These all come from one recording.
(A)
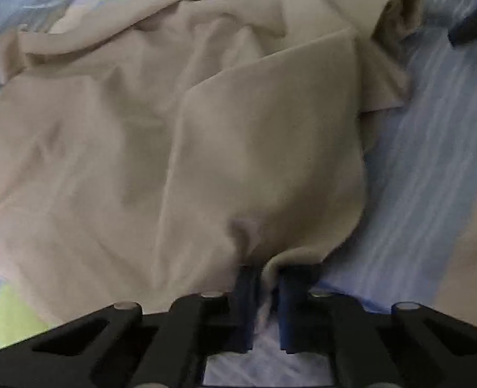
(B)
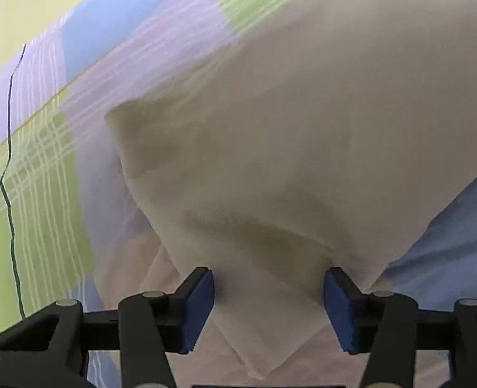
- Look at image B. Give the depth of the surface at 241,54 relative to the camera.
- 20.8 centimeters
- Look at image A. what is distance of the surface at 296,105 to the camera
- 15.3 centimeters
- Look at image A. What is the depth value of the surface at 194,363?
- 7.5 centimeters
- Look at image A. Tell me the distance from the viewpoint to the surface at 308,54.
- 15.5 centimeters
